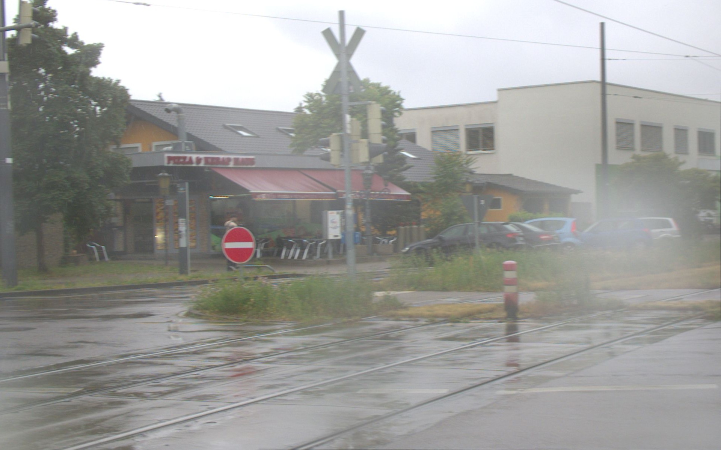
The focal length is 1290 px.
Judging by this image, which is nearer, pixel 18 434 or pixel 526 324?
pixel 18 434

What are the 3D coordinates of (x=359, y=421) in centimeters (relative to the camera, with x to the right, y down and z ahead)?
(1, 147, 946)

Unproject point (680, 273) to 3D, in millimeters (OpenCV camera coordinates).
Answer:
(7422, 1228, 29594)

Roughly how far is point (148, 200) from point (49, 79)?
18.3 m

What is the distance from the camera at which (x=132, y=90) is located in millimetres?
39665

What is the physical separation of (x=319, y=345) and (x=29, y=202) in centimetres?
2074

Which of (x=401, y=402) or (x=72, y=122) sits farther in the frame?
(x=72, y=122)

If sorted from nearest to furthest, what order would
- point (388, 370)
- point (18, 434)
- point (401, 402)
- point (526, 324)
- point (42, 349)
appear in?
point (18, 434) < point (401, 402) < point (388, 370) < point (42, 349) < point (526, 324)

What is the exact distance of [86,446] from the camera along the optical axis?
8.62m

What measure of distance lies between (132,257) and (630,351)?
36.4 metres

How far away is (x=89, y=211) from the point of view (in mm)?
41430

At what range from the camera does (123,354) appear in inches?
586

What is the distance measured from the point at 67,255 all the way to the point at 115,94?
801 cm

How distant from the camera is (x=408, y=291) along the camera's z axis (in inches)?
978

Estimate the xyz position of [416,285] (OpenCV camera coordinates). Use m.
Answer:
(1.15, 1.29, 25.53)

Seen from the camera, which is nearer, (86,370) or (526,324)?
(86,370)

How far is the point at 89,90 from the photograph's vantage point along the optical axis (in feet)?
132

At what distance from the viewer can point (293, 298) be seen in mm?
20094

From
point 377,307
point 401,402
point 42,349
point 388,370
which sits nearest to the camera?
point 401,402

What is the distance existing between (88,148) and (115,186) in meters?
1.96

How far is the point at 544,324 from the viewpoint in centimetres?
1893

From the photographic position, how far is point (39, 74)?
3799 centimetres

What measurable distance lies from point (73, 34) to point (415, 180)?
19.3m
